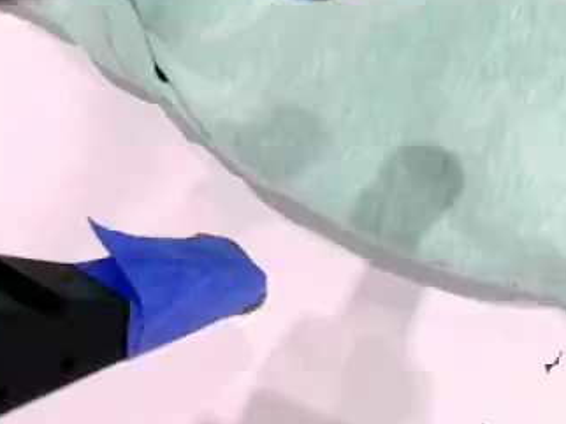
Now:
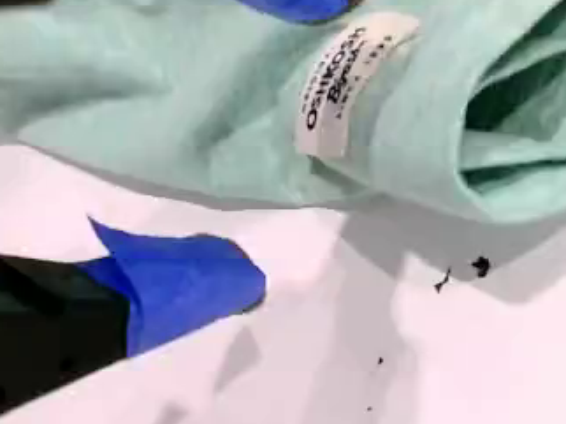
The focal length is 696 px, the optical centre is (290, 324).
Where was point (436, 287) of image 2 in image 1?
[546, 365]
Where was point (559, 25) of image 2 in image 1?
moved
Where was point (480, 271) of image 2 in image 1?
out of view
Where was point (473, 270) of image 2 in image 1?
out of view
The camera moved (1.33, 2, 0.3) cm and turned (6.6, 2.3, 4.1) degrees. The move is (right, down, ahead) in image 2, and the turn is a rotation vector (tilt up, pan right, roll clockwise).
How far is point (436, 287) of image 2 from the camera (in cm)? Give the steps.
In image 1: (546, 365)
Lens distortion: small
Without the rotation = (546, 365) rotated by (-6.6, -2.3, -4.1) degrees = (523, 428)
Shift in y = 428 - 287 = 141 px
Pixels from centre = 428 - 324 = 104 px
Depth = (focal length * move down - pixels from centre * move ahead) / shift = (696 * 2 - 104 * 0.3) / 141 = (1392 - 31.2) / 141 = 1360.8 / 141 = 9.7 cm
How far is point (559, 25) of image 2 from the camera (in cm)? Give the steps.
In image 1: it moved, so can't triangulate
Depth by eye ≈ 7.9 cm
